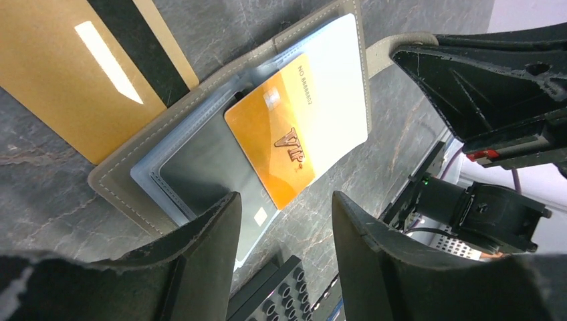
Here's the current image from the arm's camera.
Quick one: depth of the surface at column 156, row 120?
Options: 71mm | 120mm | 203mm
120mm
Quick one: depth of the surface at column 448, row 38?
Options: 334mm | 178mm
178mm
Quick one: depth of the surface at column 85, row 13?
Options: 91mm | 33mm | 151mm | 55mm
91mm
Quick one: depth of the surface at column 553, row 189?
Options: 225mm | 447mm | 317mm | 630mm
630mm
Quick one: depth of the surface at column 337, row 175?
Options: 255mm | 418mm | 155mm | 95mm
255mm
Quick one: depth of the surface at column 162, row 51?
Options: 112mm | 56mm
112mm
